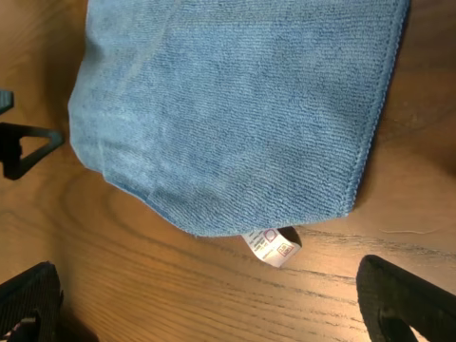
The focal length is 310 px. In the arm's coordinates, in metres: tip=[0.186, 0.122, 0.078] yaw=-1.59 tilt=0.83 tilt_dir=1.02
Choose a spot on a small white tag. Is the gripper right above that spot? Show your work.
Small white tag: at (273, 248)
Where the gripper would land: (321, 231)
Offset right in the picture ≈ -0.024 m
Offset up in the picture ≈ -0.012 m
Picture right, in the arm's axes = (cos(yaw), sin(yaw)) = (cos(-1.59), sin(-1.59)) = (-0.019, -1.000)
Picture up, in the arm's axes = (-sin(yaw), cos(yaw)) = (1.000, -0.019)
Move = offset right × picture right + offset up × picture up = -0.024 × (-0.019, -1.000) + (-0.012) × (1.000, -0.019) = (-0.012, 0.024) m
Target = tip + move = (0.186, 0.122) + (-0.012, 0.024) = (0.174, 0.146) m
Distance to move = √((-0.012)² + 0.024²) = 0.027 m
Lined up (within 0.02 m)? 0.027 ≥ 0.02, so no
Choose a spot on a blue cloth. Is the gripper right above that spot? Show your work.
Blue cloth: at (226, 104)
Where the gripper would land: (321, 231)
Offset right in the picture ≈ -0.062 m
Offset up in the picture ≈ 0.073 m
Picture right, in the arm's axes = (cos(yaw), sin(yaw)) = (cos(-1.59), sin(-1.59)) = (-0.019, -1.000)
Picture up, in the arm's axes = (-sin(yaw), cos(yaw)) = (1.000, -0.019)
Move = offset right × picture right + offset up × picture up = -0.062 × (-0.019, -1.000) + 0.073 × (1.000, -0.019) = (0.074, 0.061) m
Target = tip + move = (0.186, 0.122) + (0.074, 0.061) = (0.260, 0.183) m
Distance to move = √(0.074² + 0.061²) = 0.096 m
Lined up (within 0.02 m)? 0.096 ≥ 0.02, so no
